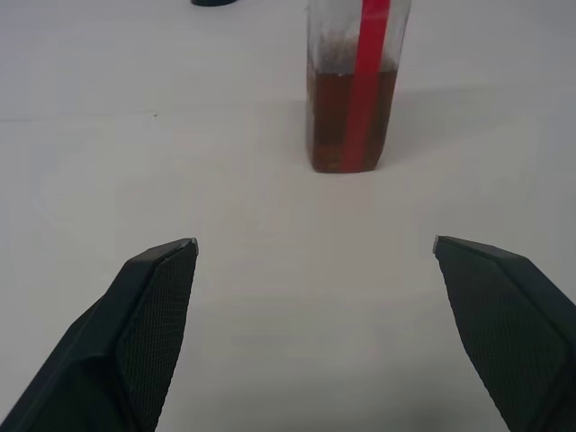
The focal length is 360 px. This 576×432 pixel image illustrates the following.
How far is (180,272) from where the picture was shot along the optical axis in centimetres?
8.8

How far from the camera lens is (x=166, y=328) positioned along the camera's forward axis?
7.6 centimetres

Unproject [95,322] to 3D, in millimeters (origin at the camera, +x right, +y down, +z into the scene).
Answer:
(-33, 18, 61)

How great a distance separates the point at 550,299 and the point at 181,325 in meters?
0.078

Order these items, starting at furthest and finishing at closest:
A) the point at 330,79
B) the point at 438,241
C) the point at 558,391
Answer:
the point at 330,79
the point at 438,241
the point at 558,391

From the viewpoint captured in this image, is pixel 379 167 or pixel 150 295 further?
pixel 379 167

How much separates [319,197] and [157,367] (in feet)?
0.454

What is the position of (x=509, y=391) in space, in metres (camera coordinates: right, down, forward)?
(0.044, 0.035, 0.069)

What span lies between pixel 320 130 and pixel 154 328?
0.472ft

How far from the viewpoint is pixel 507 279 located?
72 millimetres

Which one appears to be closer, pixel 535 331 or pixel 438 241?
pixel 535 331

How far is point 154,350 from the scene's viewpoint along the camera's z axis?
7.0 cm

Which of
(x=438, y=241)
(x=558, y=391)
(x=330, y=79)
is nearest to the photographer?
(x=558, y=391)

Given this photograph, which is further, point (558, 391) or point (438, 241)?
point (438, 241)

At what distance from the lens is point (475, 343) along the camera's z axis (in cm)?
8.1

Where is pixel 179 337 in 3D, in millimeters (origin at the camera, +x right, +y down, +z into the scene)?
(-26, 29, 84)

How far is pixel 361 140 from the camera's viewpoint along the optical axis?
7.59 inches

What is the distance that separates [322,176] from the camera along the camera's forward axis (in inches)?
8.16

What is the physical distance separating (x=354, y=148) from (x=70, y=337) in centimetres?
16.5

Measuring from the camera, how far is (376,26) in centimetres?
15.4

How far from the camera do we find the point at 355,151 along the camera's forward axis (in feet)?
0.648

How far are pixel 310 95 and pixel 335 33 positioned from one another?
36 mm
